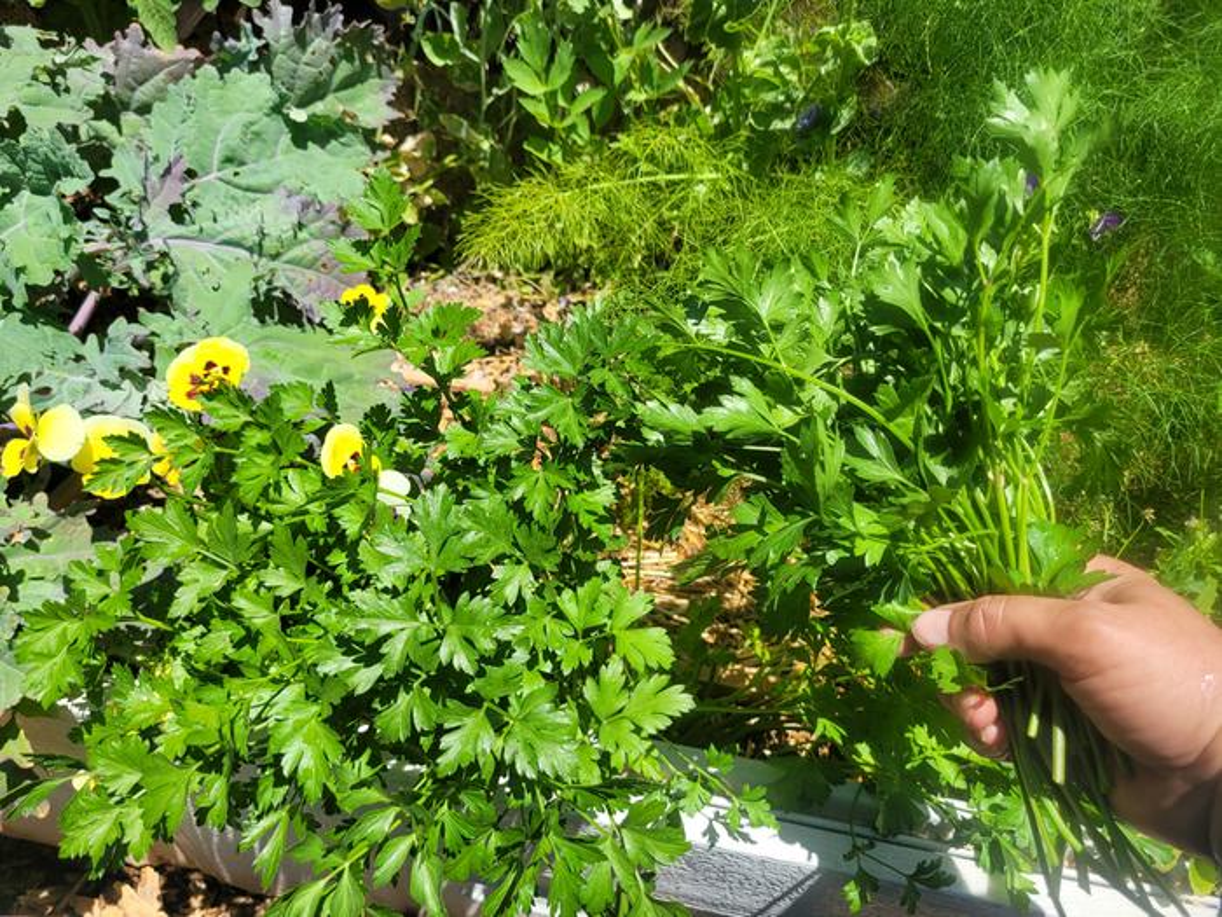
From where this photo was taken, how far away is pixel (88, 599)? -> Pixel (88, 599) sits about 63.9 cm away.
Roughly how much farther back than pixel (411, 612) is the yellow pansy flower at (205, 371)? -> 19.5 cm behind.
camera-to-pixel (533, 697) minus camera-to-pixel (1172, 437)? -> Estimated -30.5 cm.
